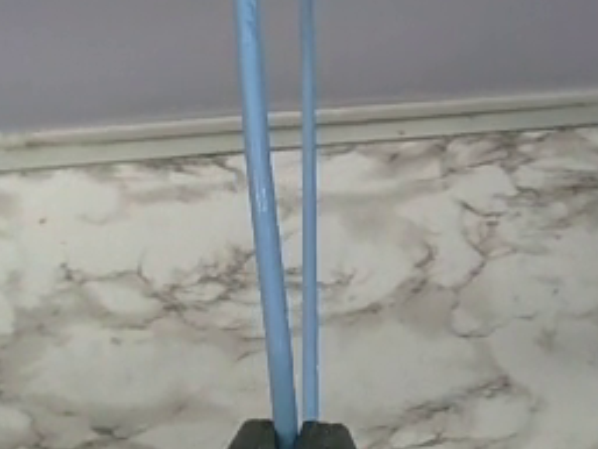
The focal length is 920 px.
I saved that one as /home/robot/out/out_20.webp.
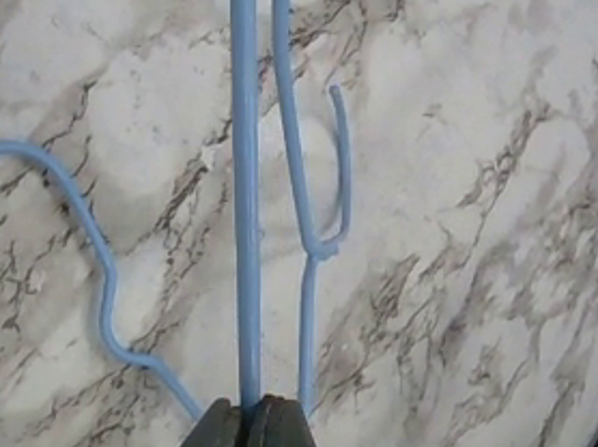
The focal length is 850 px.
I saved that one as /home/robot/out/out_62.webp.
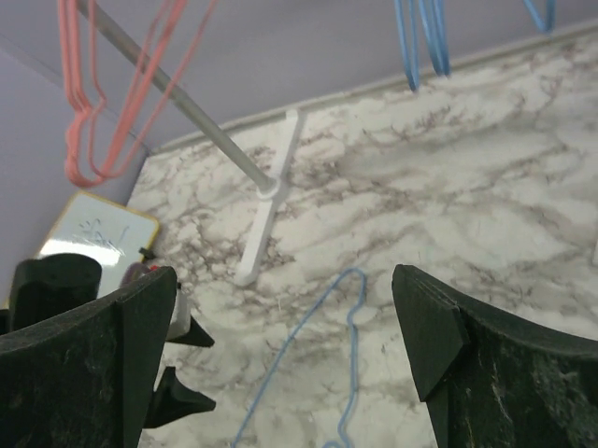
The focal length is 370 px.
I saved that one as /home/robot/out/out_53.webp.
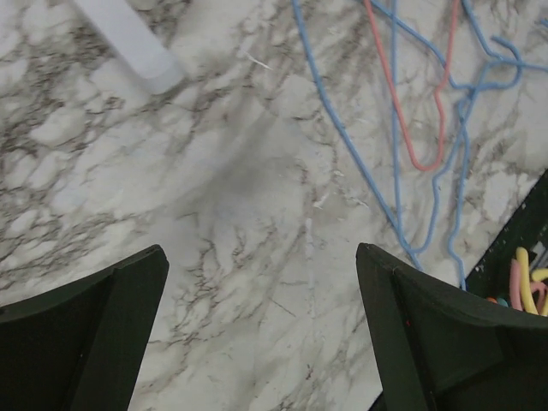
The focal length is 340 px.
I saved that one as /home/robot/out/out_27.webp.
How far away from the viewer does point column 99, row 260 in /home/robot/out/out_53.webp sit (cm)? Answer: 76.4
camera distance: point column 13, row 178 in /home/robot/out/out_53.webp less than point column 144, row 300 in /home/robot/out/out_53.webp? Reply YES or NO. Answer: NO.
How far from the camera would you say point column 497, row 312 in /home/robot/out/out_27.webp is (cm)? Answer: 7.4
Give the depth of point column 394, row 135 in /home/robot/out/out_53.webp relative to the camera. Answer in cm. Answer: 61.6
